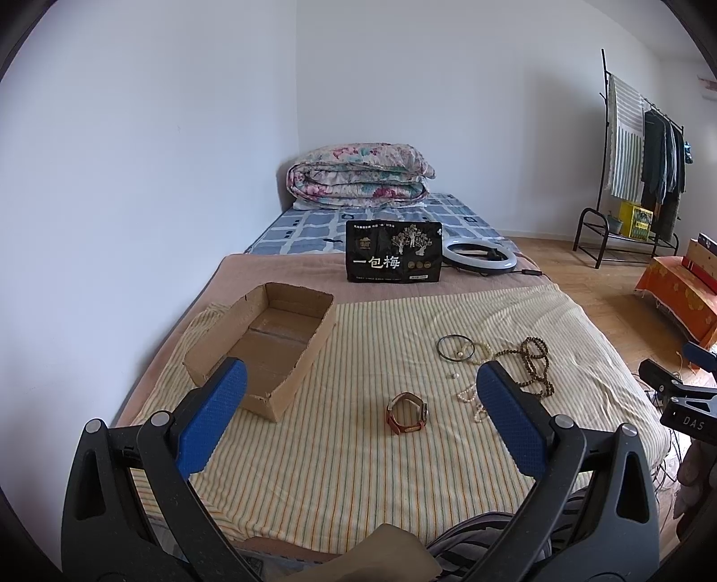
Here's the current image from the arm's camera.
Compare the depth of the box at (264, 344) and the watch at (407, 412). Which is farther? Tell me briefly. The box is further.
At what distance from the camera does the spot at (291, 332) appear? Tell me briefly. About 50.4 centimetres.
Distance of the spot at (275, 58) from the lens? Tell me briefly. Maybe 100.4 centimetres.
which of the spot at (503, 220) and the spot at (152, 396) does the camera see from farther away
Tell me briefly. I think the spot at (503, 220).
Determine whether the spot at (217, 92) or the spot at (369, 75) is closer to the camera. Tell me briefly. The spot at (217, 92) is nearer.
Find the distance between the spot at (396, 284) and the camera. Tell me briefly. Estimated at 67.4 centimetres.
